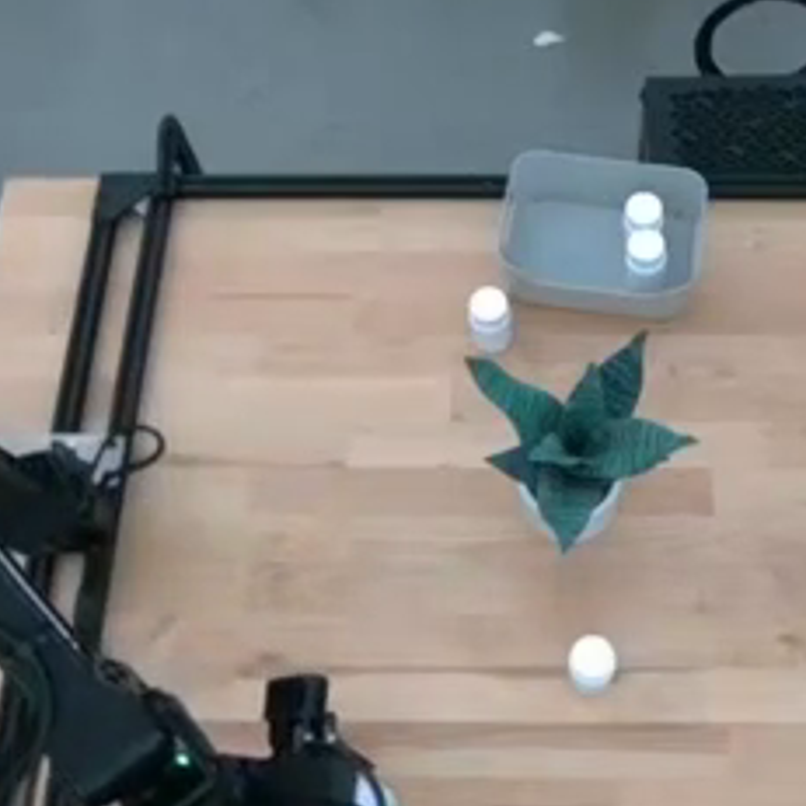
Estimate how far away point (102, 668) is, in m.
0.701
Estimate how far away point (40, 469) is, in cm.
89.8
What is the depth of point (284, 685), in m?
0.850
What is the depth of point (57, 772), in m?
0.674
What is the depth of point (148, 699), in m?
0.707
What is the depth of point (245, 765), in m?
0.777
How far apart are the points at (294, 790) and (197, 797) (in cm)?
8.4
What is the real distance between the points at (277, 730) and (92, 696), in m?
0.206
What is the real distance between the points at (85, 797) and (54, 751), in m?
0.035
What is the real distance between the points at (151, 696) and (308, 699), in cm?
15.2
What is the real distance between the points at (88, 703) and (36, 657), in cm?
4.2
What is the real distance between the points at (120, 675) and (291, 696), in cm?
16.7
